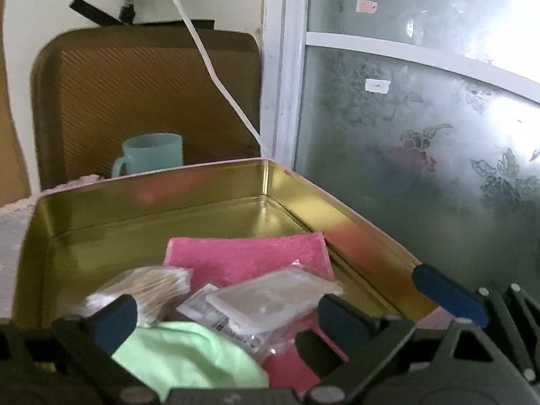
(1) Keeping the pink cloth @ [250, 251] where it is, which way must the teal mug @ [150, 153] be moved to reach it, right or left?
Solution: Right
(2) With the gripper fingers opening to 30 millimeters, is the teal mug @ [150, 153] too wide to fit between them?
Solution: Yes
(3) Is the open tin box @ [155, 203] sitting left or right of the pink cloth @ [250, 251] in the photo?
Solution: Left
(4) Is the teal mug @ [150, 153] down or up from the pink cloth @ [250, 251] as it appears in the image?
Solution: Up
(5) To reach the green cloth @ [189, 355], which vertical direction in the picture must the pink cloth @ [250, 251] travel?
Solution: Down
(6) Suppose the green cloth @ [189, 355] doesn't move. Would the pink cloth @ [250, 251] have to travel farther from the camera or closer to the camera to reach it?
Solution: Closer
